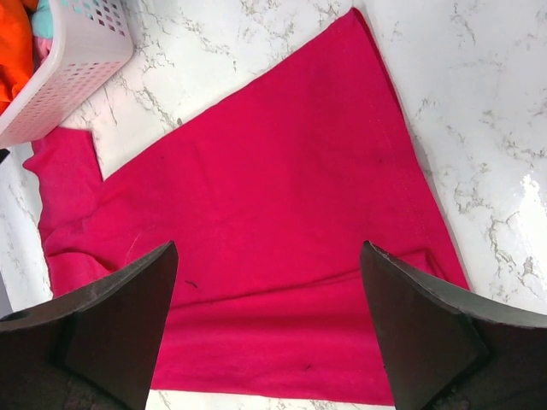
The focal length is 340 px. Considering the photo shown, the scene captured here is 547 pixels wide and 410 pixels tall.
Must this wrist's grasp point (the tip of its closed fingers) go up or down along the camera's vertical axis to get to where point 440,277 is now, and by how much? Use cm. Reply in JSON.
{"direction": "down", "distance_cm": 3.1}

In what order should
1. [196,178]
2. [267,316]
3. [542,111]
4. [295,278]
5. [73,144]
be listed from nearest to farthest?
[542,111], [295,278], [267,316], [196,178], [73,144]

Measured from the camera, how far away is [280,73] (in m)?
0.286

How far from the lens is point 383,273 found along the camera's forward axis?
4.77 inches

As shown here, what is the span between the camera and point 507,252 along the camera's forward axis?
22.0 cm

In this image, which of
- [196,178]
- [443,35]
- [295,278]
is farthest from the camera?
[196,178]

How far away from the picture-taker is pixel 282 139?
0.296m

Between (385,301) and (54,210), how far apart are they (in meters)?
0.592

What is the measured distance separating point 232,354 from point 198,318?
0.058m

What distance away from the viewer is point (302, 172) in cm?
29.0

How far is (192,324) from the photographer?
39.5 centimetres

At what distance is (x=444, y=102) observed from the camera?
0.742 ft

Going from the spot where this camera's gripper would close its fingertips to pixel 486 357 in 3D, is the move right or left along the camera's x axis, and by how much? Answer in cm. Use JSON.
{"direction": "right", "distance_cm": 4.3}

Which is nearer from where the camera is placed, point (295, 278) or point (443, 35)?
point (443, 35)

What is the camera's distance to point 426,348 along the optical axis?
8.8 cm

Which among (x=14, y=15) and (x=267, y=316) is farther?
(x=14, y=15)

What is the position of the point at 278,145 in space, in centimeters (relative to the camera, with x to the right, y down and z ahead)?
(0.6, -5.4, 29.9)

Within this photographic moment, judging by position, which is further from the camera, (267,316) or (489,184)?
(267,316)

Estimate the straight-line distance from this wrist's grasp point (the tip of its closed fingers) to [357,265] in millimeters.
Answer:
149

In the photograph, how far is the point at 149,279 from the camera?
0.116 m

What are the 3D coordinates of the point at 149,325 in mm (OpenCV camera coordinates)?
(-43, 42, 116)

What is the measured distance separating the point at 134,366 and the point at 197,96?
0.294m

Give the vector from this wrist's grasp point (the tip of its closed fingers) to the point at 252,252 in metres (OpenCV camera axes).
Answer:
(-0.017, 0.026, 0.185)

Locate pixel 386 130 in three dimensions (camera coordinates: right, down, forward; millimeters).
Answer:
(85, -56, 245)

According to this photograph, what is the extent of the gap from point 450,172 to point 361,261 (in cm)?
12.0

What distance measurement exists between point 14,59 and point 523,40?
0.494 m

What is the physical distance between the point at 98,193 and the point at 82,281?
15.2 cm
